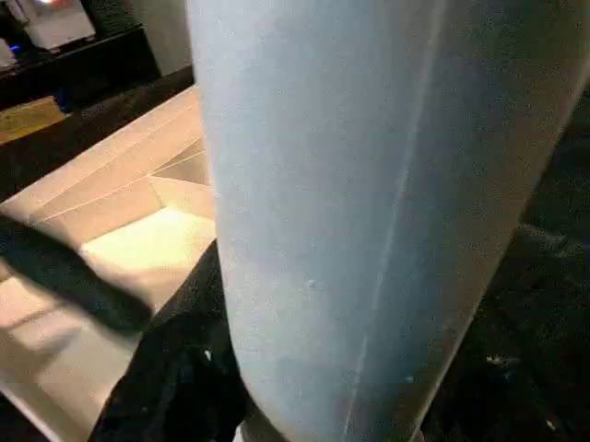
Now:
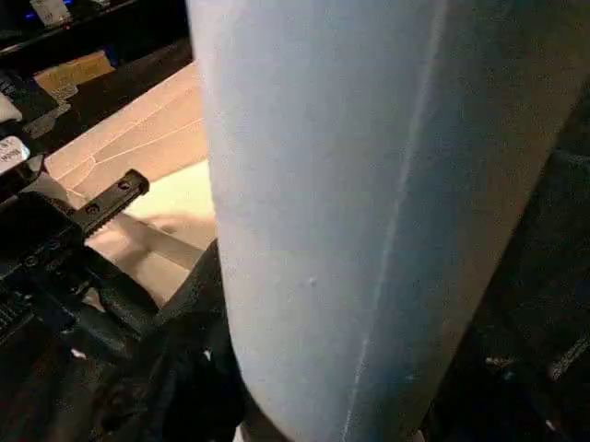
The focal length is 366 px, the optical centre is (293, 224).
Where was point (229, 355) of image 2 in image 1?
on the gripper
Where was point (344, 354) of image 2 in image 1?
moved
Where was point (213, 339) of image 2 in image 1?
on the gripper
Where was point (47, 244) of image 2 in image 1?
out of view
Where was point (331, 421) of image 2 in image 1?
moved
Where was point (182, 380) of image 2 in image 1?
on the gripper
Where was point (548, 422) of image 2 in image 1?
on the gripper
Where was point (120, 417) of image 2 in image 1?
on the gripper
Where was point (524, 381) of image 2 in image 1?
on the gripper
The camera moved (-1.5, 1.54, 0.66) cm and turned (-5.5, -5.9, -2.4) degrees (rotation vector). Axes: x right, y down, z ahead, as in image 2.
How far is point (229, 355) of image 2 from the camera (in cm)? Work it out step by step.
Same point in image 1: it moves with the camera, so can't triangulate
Depth ≈ 7.0 cm
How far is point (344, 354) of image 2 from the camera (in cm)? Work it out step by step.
Same point in image 1: it moved, so can't triangulate
Depth ≈ 5.8 cm
